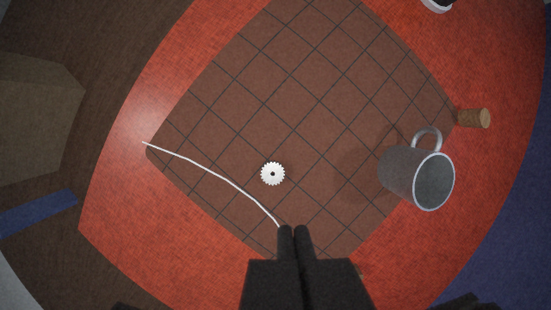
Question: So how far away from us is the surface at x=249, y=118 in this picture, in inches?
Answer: Close to 12.6 in.

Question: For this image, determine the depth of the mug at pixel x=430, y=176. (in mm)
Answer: 283 mm.

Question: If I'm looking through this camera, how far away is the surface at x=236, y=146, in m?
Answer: About 0.326 m from the camera.

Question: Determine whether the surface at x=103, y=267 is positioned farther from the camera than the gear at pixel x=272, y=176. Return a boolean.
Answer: true

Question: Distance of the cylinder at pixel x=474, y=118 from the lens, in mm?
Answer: I'd say 273 mm.

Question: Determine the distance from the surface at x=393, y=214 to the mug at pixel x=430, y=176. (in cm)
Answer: Estimated: 9.8 cm.

